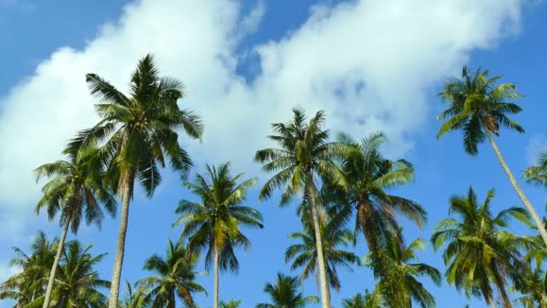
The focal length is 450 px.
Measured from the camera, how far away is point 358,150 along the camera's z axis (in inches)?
1041

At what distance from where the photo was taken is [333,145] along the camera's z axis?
1047 inches

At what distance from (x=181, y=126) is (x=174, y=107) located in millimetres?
1467

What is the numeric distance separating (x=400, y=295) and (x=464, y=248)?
1095 centimetres

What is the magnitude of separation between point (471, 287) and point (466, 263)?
3.75 m

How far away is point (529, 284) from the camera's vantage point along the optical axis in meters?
33.7

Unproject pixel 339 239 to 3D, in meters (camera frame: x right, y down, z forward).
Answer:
(4.94, 6.38, 33.49)

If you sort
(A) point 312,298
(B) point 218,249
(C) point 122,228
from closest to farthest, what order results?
(C) point 122,228
(B) point 218,249
(A) point 312,298

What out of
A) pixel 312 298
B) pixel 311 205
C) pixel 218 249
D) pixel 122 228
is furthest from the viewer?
pixel 312 298

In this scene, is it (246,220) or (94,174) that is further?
(246,220)

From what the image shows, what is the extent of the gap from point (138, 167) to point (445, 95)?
20.4 m

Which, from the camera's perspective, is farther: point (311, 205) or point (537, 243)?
point (537, 243)

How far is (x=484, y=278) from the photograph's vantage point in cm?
3093

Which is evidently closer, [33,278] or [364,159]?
[364,159]

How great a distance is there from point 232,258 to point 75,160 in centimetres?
1288

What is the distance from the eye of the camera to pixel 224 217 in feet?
105

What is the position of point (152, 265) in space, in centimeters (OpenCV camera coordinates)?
(-987, 914, 3650)

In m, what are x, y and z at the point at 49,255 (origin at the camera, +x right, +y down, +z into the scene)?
(-17.60, 7.99, 35.10)

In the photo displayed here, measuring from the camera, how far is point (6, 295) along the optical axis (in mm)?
36222

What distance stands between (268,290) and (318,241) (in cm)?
1774

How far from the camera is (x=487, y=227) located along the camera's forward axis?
1193 inches

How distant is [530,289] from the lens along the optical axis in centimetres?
3453

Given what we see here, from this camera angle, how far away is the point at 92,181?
25577 mm
